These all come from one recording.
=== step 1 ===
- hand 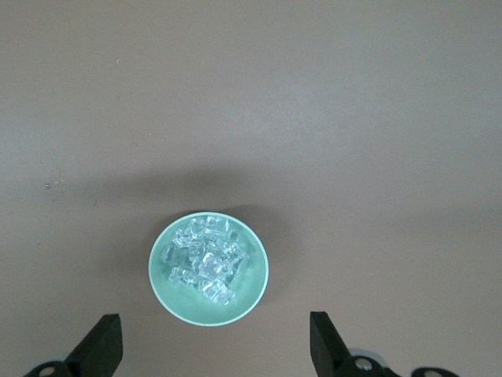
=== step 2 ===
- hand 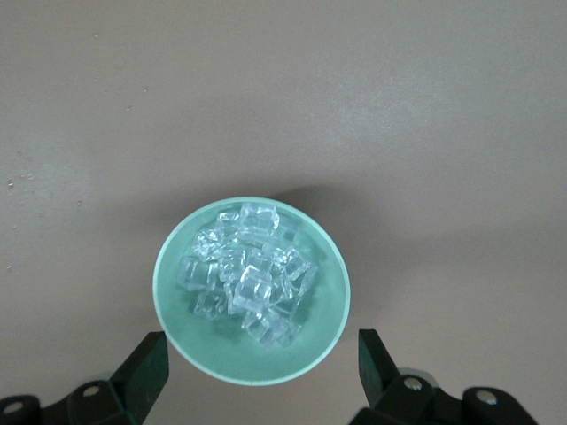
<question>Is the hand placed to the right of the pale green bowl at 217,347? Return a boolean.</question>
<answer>true</answer>
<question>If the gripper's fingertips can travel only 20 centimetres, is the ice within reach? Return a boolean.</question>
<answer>true</answer>
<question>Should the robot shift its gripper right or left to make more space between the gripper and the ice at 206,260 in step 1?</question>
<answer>right</answer>
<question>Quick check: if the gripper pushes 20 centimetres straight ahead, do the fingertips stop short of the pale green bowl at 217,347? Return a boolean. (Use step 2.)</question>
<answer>false</answer>
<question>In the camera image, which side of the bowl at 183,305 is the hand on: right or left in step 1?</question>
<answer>right</answer>
